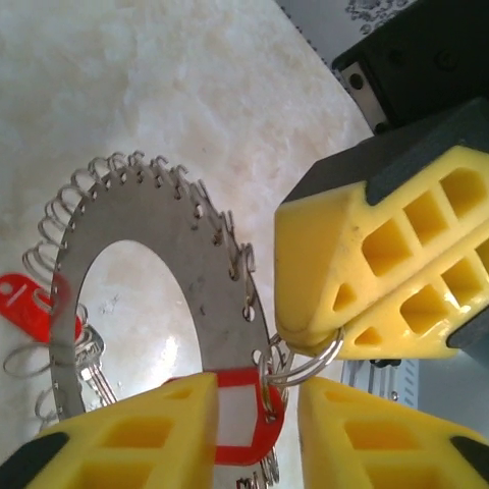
- Turn the picture a quarter turn clockwise: would the red-tagged key at [12, 289] be below or above the silver key at [90, 346]?
- above
- For the quickest grab of the red-tagged key at [12, 289], should the gripper parked at the left or right edge of the picture be used?
- left
